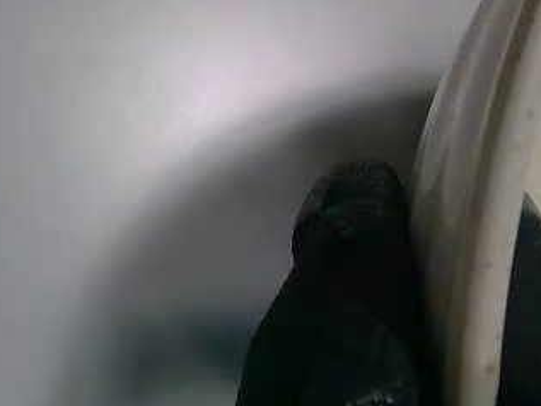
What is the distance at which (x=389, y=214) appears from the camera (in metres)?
0.073

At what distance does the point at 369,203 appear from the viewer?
0.074 meters

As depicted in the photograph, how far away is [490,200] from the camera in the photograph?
2.28 inches

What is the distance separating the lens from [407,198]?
0.258 ft
